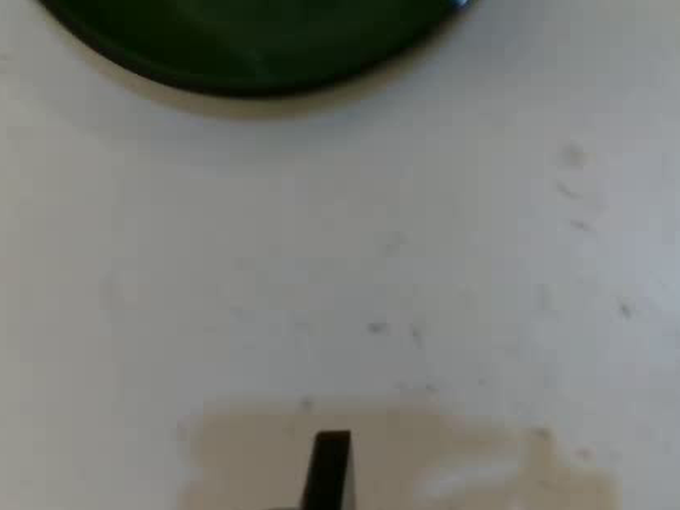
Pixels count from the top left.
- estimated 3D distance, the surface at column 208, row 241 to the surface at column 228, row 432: 8 centimeters.
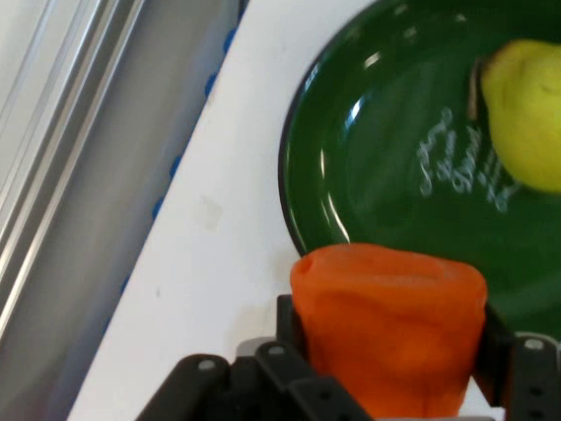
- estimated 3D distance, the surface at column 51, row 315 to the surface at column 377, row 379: 67 centimeters.
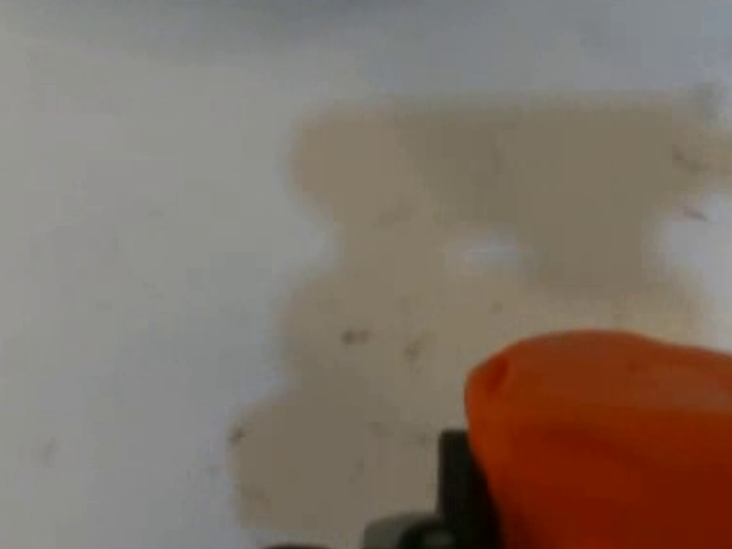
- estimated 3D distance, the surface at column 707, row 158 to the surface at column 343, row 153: 9 centimeters.
